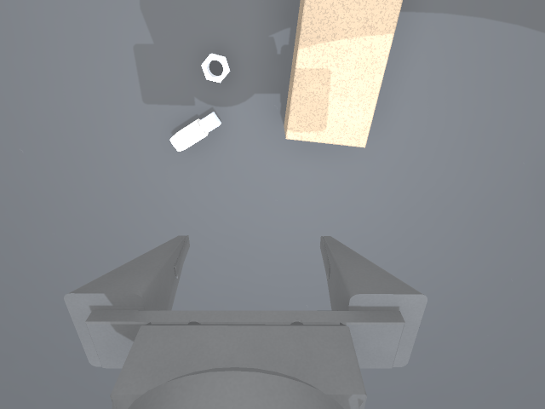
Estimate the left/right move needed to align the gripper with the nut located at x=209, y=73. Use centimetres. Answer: 4.1 centimetres left
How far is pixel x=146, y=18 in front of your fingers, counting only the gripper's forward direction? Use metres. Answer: 0.149 metres
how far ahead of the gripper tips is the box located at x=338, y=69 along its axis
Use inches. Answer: 4.3 inches
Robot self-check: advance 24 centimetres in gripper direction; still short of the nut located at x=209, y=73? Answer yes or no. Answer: no
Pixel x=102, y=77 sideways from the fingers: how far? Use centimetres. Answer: 13.2 centimetres left
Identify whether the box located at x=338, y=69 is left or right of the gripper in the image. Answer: right
